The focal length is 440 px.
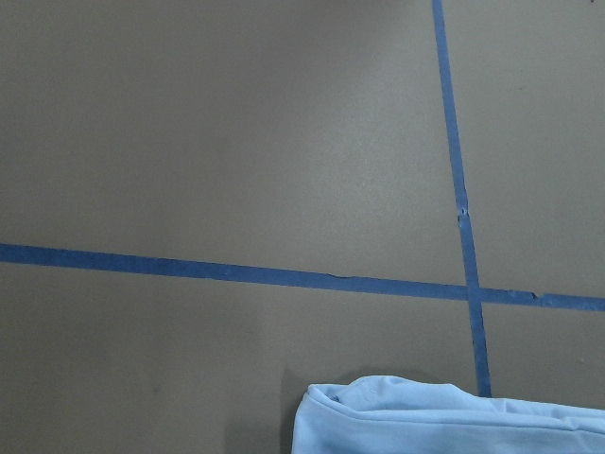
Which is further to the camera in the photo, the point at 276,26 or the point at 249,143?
the point at 276,26

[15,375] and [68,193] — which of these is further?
[68,193]

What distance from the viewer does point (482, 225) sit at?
1.050 ft

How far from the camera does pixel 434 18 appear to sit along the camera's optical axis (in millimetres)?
385

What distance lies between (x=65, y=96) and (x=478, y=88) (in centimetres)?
31.3

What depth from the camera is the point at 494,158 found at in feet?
1.135

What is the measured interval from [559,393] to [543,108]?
235mm

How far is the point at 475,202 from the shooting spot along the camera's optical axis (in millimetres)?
326

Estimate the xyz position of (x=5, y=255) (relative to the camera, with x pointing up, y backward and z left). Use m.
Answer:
(-0.014, -0.237, 0.161)

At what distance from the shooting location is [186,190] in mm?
275

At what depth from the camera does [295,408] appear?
0.805 ft

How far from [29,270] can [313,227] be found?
0.164 meters

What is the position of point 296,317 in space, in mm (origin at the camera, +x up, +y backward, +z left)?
(-53, -263, 4)

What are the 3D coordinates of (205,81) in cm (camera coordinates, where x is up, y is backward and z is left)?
(10.3, -30.7, 6.8)

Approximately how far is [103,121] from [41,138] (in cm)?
3.7

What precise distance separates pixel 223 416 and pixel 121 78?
0.223m

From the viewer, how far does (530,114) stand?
0.373m

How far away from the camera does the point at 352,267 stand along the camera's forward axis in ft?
0.930

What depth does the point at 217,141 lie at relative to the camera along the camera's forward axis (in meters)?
0.292

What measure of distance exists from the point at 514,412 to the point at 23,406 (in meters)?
0.270

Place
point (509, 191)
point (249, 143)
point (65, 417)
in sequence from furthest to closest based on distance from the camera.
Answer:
1. point (509, 191)
2. point (249, 143)
3. point (65, 417)

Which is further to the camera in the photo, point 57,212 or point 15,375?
point 57,212

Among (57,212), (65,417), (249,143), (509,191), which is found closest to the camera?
(65,417)
